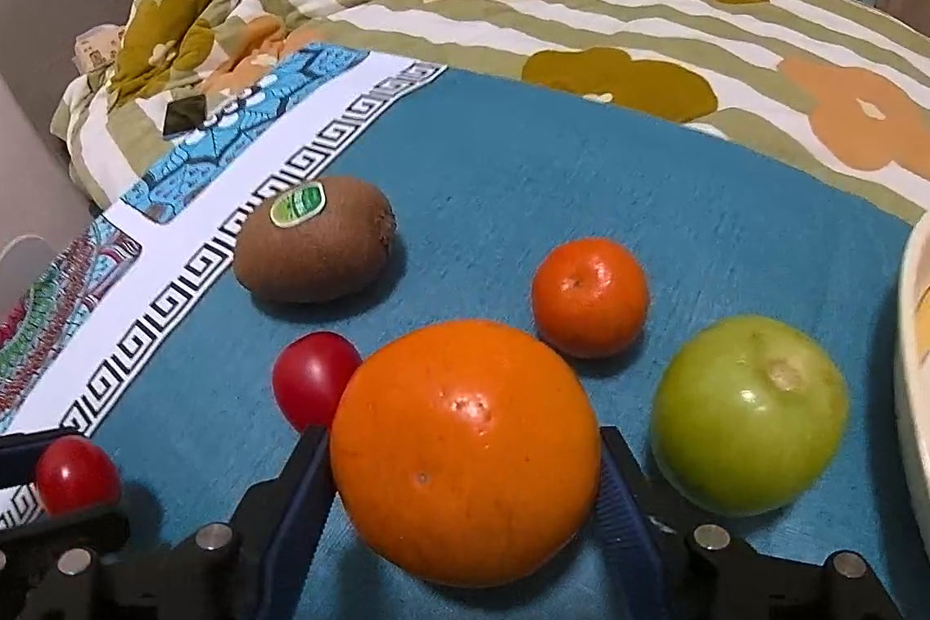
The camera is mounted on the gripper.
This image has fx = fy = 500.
(1) Is the kiwi closer to the image's left edge than to its right edge?
Solution: yes
(2) Starting your eye at the kiwi in the image and moving it to the mandarin at (589, 296), does your gaze move left or right?
Solution: right
(3) Moving straight at a fixed speed, which of the green apple or the kiwi would take the camera more seconds to touch?
Solution: the kiwi
(4) To drag the green apple away from the mandarin at (589, 296), should I pull it rightward in the picture?
Solution: yes
(5) If arms enter from the left and right edges of the photo and the nearer arm always does the grasp, should the left arm take the green apple?
Solution: no
(6) If a lamp at the camera lit two equally pale objects, which would get less light, the kiwi or the green apple?
Solution: the kiwi
